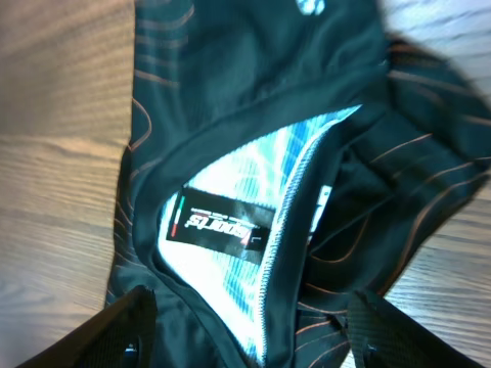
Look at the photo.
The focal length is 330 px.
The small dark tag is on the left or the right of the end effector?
Left.
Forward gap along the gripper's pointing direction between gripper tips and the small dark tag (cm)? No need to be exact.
9cm.
